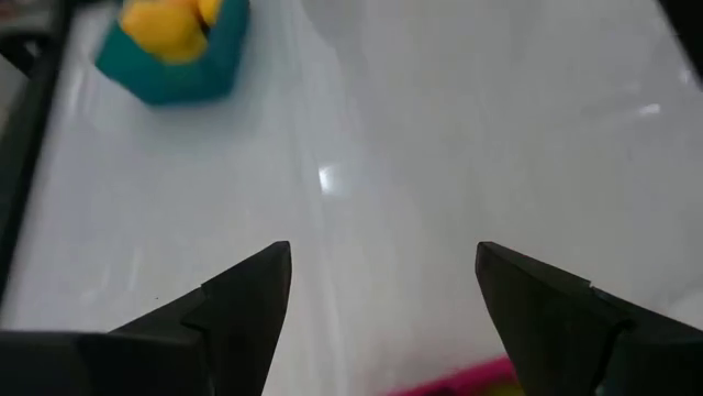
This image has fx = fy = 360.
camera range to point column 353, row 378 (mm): 256
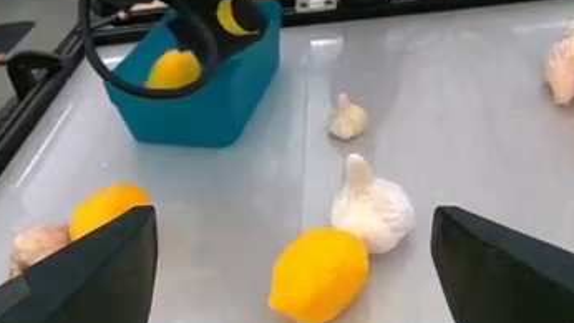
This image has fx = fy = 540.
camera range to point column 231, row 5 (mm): 387
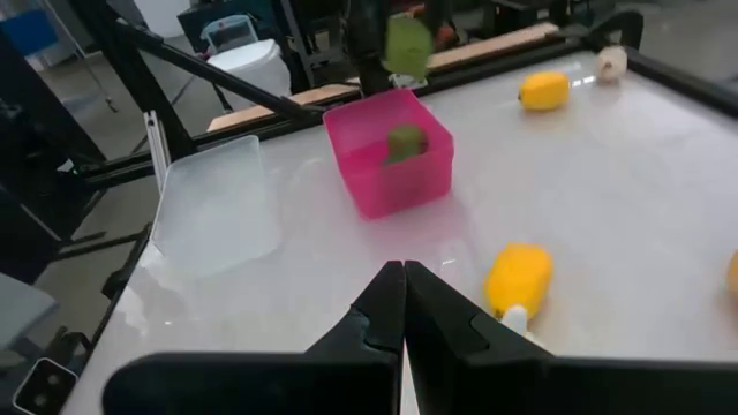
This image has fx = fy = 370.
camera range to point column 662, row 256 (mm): 307
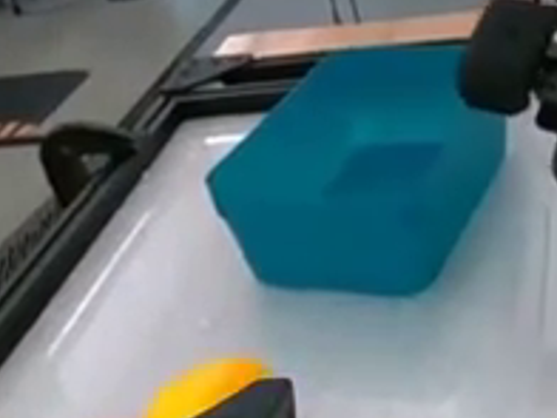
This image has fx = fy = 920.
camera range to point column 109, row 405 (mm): 475
